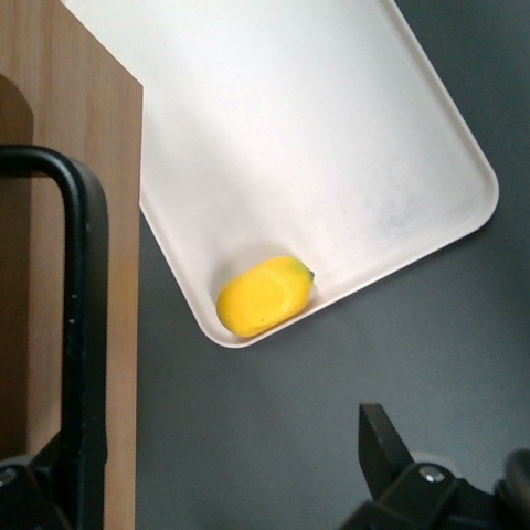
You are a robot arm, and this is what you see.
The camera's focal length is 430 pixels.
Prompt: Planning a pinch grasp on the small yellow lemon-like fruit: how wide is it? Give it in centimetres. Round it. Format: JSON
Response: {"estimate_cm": 5}

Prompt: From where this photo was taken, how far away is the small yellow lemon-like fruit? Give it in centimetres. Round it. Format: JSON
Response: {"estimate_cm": 33}

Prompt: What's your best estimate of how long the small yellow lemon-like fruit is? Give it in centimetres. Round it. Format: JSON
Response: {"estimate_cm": 8}

